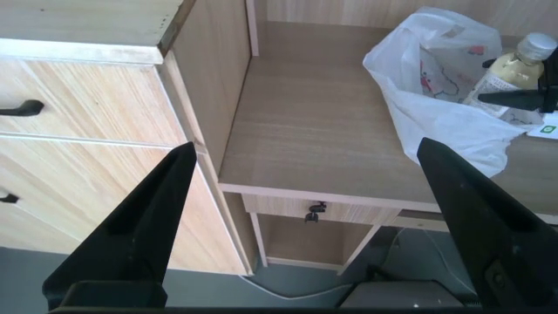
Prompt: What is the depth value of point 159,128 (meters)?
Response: around 0.336m

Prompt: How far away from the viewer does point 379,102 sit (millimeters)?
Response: around 561mm

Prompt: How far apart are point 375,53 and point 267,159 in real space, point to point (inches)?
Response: around 11.4in

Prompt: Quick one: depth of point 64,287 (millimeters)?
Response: around 68mm

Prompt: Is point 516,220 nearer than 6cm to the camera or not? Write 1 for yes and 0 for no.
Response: 0

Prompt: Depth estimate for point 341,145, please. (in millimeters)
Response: around 505mm

